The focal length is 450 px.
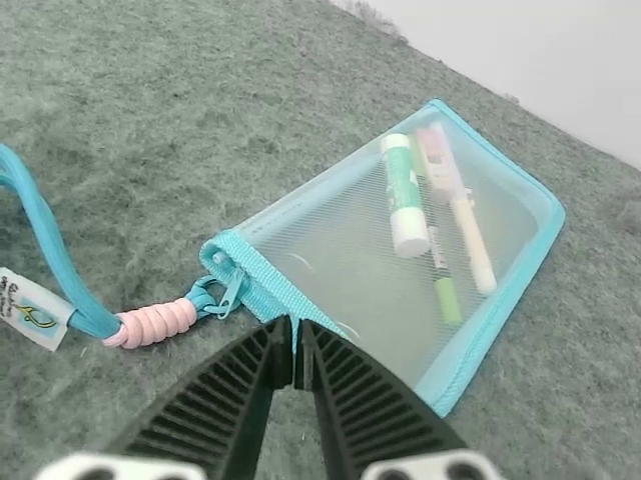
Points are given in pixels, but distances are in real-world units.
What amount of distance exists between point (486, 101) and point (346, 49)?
13.4 centimetres

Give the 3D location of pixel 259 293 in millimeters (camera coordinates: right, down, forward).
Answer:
(-31, 23, 197)

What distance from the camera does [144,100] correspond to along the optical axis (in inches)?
10.54

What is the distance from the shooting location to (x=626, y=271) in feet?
1.035

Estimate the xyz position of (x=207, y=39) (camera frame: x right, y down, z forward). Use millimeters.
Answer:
(-86, -142, 319)

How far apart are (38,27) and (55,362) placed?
220 mm

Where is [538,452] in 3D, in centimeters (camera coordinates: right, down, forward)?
(9.5, 9.7, 20.7)

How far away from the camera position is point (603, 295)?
29.3 centimetres

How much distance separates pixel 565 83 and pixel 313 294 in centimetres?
35.9

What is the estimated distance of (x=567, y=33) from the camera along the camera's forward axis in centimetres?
40.4

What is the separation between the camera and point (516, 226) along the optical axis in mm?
307

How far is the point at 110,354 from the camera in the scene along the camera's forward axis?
179mm

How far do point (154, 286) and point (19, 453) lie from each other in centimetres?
7.3

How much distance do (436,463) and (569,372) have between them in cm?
20.7

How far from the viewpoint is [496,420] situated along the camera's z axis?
21.0cm

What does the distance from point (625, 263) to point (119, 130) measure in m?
0.341

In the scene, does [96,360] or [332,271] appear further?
[332,271]

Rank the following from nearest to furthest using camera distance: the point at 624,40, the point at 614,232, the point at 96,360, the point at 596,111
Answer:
the point at 96,360, the point at 614,232, the point at 624,40, the point at 596,111

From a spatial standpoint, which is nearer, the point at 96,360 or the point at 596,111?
the point at 96,360

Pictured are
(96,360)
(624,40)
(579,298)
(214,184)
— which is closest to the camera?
(96,360)

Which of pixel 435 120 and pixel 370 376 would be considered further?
pixel 435 120

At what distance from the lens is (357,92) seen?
337 millimetres

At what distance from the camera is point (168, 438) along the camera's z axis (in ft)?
0.269
